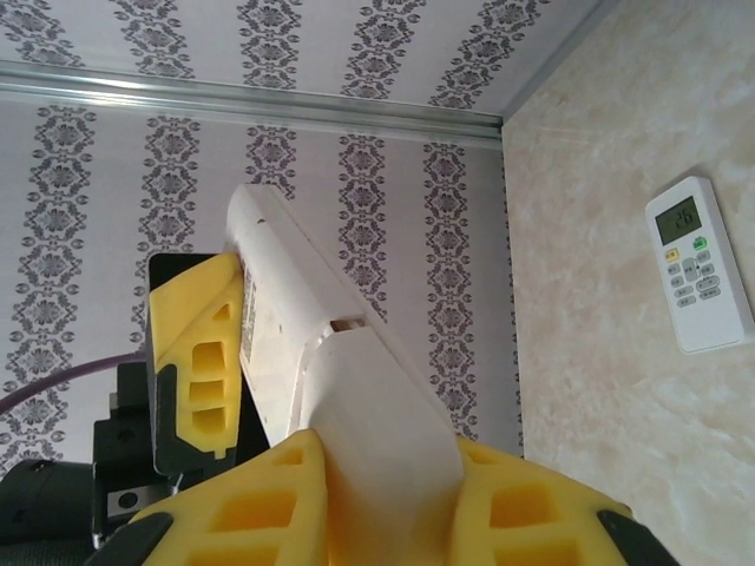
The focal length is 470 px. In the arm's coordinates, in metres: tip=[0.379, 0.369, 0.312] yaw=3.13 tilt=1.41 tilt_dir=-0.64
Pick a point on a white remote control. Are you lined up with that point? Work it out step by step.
White remote control: pixel (711, 315)
Going straight down, the gripper lands: right of the picture
Error right in the picture: about -0.181 m
Error up in the picture: about 0.055 m
Picture right, in the arm's axes = (cos(yaw), sin(yaw)) = (cos(3.13), sin(3.13)) = (-1.000, 0.012)
Picture up, in the arm's axes = (-sin(yaw), cos(yaw)) = (-0.012, -1.000)
Move = error right * picture right + error up * picture up = -0.181 * (-1.000, 0.012) + 0.055 * (-0.012, -1.000) = (0.180, -0.057) m
Target = tip + move = (0.379, 0.369) + (0.180, -0.057) = (0.559, 0.312) m
Distance to move = sqrt(0.180^2 + (-0.057)^2) = 0.189 m
Lined up (within 0.02 m)? 0.189 >= 0.02, so no
